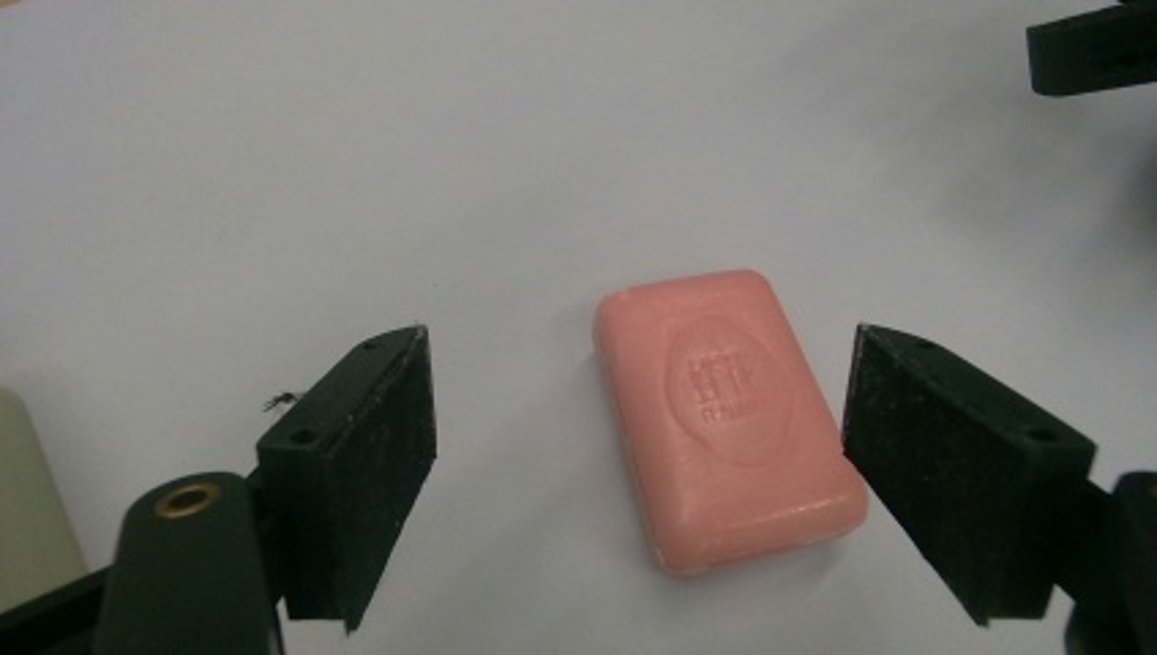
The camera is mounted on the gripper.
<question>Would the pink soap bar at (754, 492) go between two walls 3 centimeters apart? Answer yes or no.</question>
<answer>No</answer>
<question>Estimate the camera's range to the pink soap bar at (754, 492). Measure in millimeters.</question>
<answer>The camera is 137 millimeters from the pink soap bar at (754, 492).</answer>
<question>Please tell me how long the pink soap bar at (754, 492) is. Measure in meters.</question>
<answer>0.073 meters or so.</answer>
